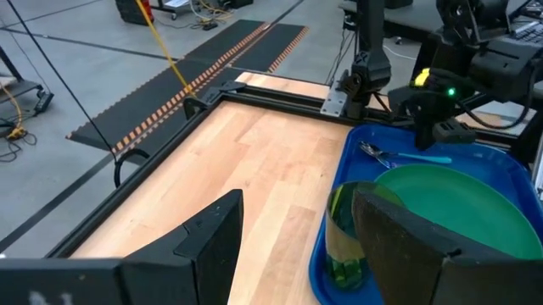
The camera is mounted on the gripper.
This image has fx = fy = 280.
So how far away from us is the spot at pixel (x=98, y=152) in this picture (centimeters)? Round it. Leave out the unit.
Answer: 189
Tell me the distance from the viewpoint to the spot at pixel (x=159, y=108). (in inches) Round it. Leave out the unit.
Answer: 90
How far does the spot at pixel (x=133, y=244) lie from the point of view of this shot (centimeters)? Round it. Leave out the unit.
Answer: 45
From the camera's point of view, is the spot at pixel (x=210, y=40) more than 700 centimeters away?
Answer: Nope.
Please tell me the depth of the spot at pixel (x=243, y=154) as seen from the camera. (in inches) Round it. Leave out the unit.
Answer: 24
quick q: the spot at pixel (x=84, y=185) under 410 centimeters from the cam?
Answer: Yep.
